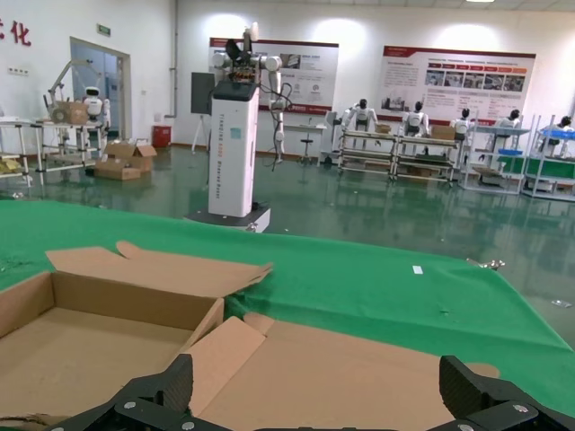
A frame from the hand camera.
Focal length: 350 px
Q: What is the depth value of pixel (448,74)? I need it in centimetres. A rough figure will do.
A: 597
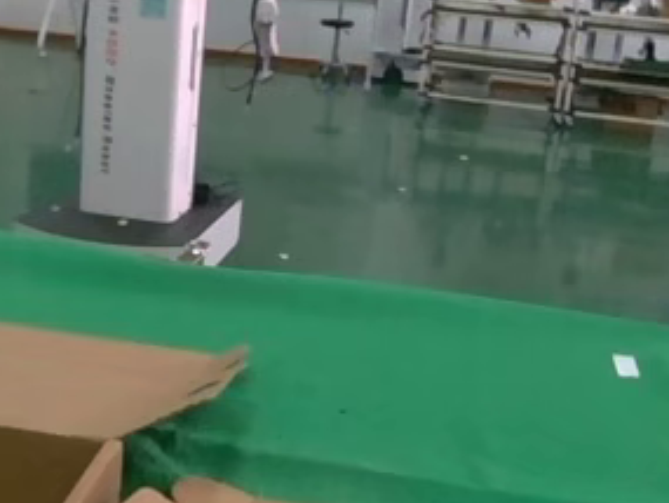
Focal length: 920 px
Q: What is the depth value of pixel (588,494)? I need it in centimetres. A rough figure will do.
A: 54
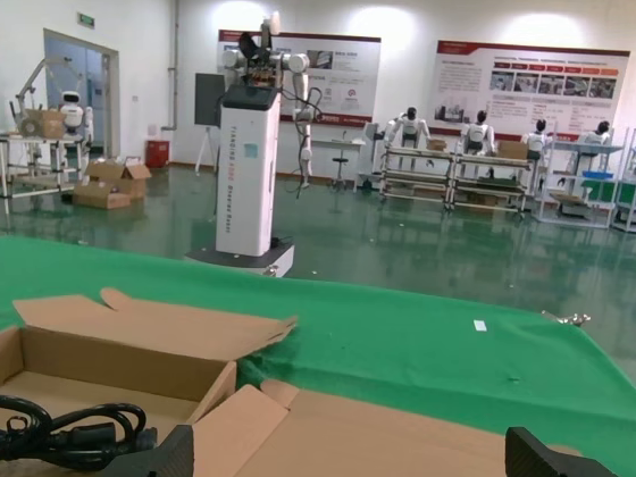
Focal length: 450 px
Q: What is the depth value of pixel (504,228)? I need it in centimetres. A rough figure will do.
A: 515
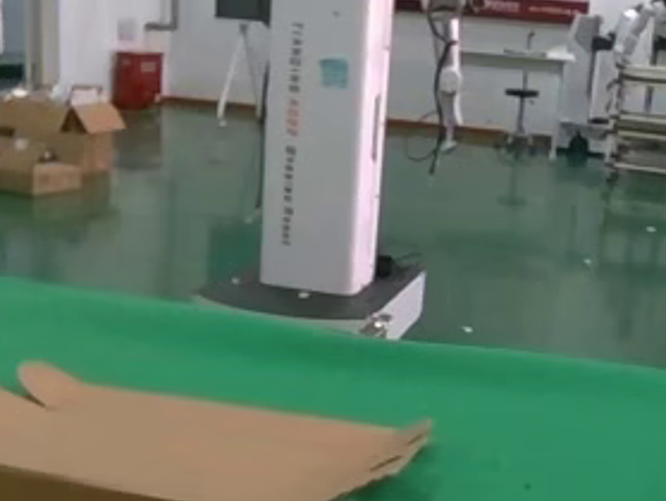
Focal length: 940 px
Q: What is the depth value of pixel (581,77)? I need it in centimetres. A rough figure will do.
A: 619
